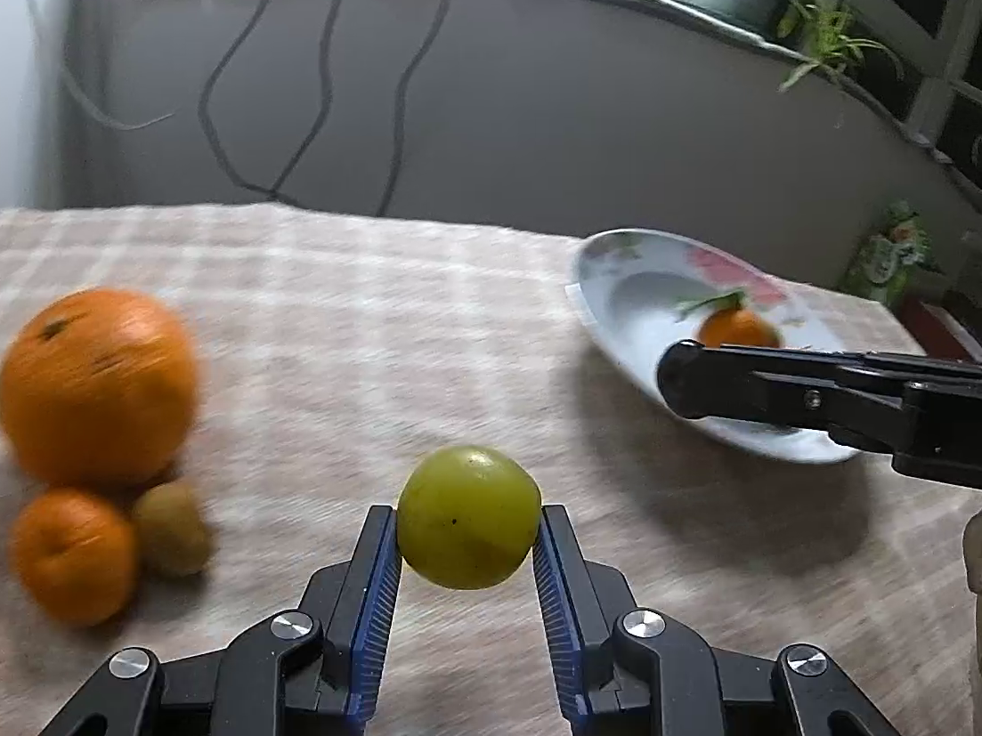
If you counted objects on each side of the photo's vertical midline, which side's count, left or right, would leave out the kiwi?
Right.

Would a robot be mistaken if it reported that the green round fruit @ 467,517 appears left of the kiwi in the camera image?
Yes.

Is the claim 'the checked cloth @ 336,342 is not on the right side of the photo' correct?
Yes.

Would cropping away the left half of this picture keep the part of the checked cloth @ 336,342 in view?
No.

